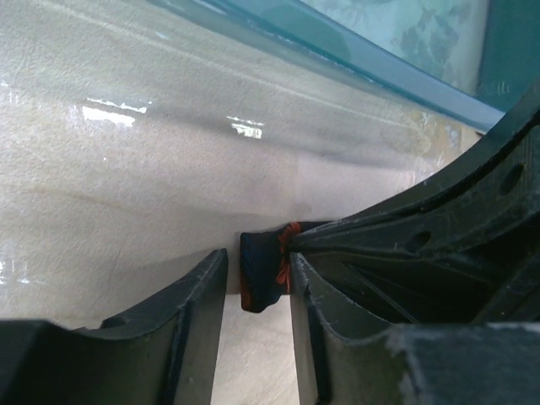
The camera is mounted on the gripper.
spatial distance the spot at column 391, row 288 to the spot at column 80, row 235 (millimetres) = 118
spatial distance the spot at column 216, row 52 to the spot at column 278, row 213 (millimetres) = 80
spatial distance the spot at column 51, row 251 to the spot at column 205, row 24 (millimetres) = 106
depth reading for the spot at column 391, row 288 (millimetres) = 127
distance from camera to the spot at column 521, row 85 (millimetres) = 229
